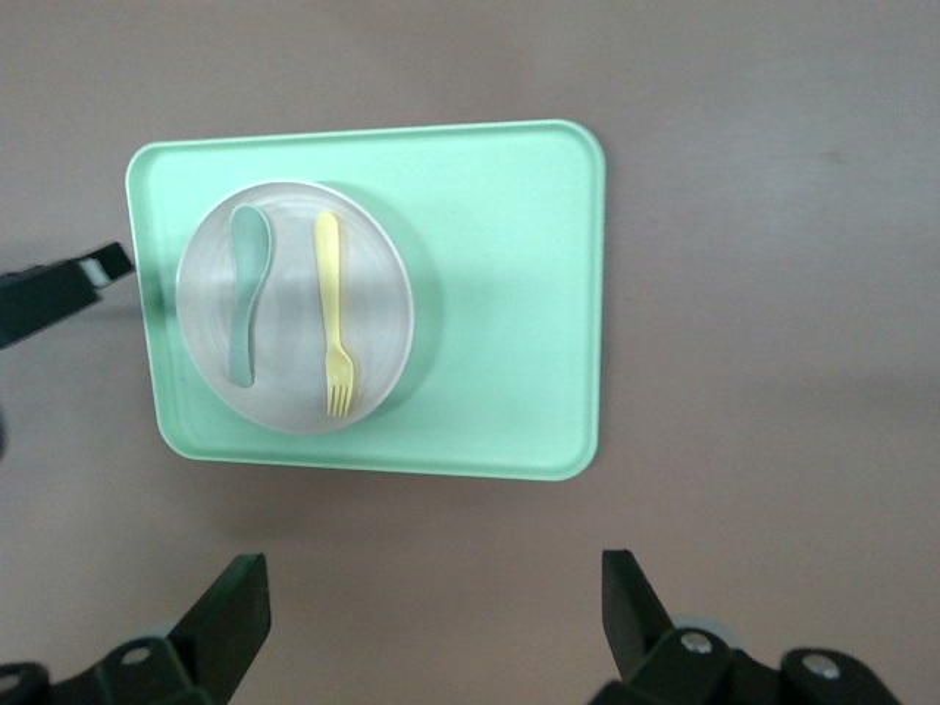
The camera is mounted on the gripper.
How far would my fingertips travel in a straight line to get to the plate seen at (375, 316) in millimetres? 307mm
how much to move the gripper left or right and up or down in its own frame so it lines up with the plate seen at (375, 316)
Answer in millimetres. 64mm to the left, then 56mm up
